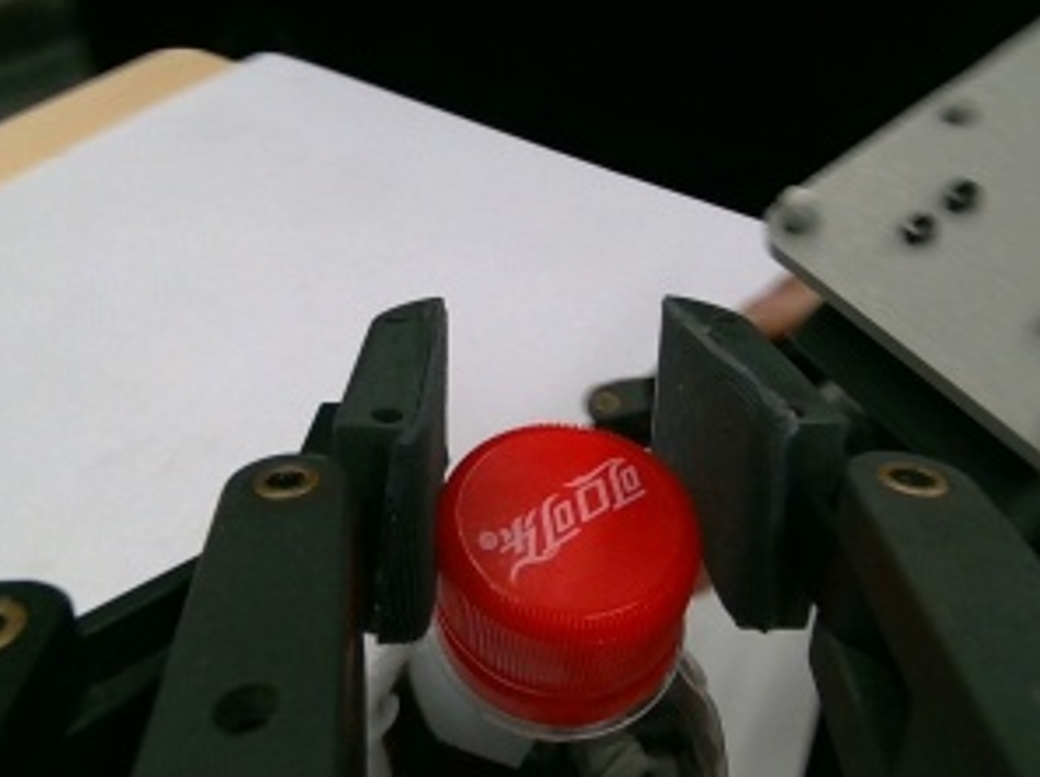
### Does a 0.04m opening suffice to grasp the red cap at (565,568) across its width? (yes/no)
yes

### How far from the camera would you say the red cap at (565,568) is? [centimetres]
8.6

